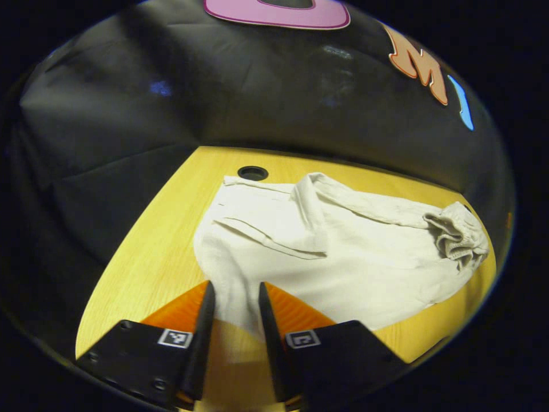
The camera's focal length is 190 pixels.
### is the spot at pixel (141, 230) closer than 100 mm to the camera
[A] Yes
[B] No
B

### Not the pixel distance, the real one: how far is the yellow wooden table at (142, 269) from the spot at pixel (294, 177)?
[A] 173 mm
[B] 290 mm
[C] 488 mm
B

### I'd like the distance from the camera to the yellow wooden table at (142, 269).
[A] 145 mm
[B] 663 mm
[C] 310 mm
A

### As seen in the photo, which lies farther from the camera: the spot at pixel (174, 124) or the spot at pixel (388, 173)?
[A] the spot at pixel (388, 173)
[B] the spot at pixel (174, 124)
A

